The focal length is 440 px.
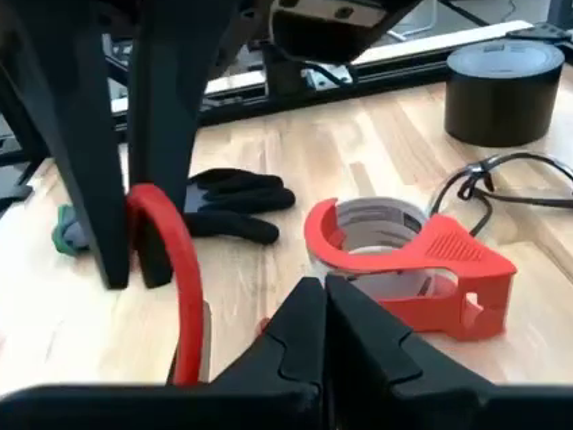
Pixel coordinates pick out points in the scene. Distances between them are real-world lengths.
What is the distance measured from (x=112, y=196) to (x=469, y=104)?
0.415 m

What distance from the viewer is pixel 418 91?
0.578 meters

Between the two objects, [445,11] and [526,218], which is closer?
[526,218]

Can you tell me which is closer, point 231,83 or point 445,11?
point 231,83

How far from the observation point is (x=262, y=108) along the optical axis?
59.7 centimetres

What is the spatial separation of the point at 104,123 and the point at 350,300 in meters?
0.065

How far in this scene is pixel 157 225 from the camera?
93 millimetres

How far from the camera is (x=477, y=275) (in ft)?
0.791

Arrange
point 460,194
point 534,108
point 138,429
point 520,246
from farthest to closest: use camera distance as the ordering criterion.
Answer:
point 534,108 > point 460,194 > point 520,246 > point 138,429

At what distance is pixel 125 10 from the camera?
10.5cm

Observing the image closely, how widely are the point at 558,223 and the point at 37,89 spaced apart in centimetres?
36.7

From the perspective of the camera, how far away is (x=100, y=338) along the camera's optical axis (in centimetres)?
32.8

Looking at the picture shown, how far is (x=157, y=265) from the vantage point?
10.8 cm

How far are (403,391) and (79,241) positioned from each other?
40.6 cm

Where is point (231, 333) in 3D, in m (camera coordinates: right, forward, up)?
(-0.039, 0.312, -0.085)

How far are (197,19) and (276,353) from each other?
0.242ft

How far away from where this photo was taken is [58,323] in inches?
13.74

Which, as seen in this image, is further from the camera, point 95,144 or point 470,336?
point 470,336

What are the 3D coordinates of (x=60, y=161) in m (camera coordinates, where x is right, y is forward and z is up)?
(-0.050, 0.096, 0.012)

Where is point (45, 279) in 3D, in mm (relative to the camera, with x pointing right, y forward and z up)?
(-222, 396, -59)

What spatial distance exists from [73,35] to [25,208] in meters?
0.497

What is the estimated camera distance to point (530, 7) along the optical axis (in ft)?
10.051

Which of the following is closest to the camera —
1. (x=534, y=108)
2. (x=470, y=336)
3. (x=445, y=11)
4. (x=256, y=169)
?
(x=470, y=336)
